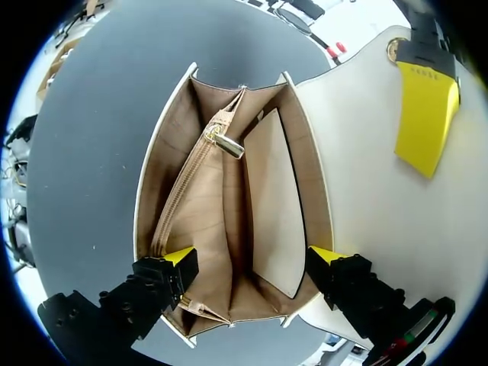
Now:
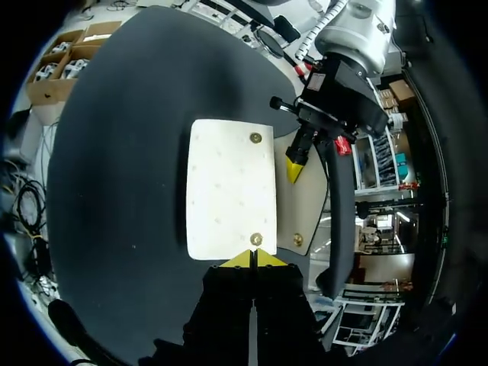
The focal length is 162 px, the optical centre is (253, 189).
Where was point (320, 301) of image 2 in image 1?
hidden
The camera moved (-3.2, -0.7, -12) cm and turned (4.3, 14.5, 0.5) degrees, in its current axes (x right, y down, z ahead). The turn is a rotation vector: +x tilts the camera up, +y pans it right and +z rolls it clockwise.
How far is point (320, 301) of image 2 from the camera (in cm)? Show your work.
Match in image 1: hidden, so can't triangulate
Estimated depth ≈ 142.3 cm
